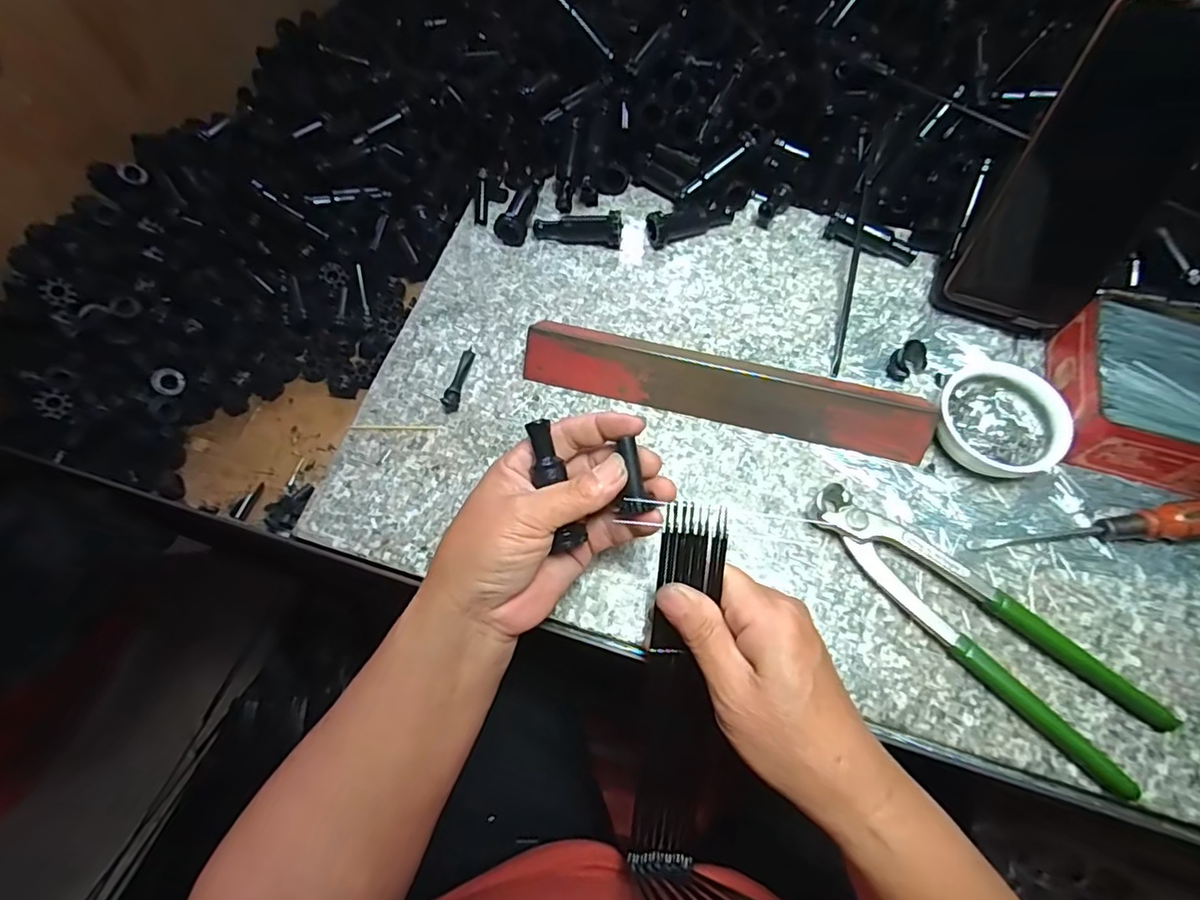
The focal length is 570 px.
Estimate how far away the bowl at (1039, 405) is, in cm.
35.2
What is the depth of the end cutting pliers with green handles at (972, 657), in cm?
31.6
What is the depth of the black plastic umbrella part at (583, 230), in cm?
42.8
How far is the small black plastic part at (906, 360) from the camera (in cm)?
37.6
